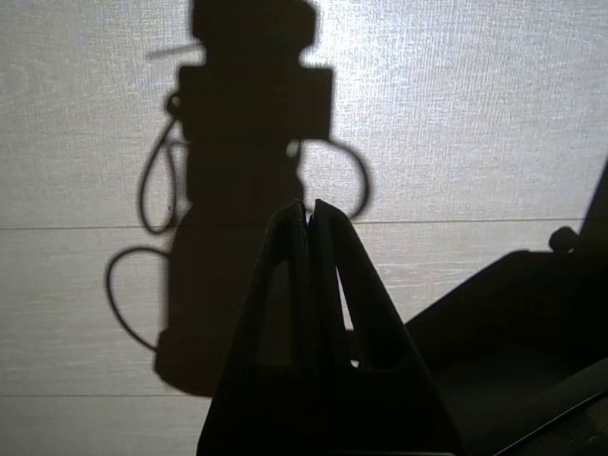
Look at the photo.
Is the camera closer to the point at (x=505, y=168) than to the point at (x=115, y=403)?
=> yes
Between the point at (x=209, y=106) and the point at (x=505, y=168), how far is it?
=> Approximately 266 millimeters.
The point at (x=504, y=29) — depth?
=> Maybe 419 millimeters.
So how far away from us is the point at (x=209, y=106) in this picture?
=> Roughly 425 millimeters from the viewpoint.
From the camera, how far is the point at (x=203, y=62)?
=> That's 412 millimeters.
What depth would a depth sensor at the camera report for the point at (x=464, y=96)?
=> That's 436 millimeters.
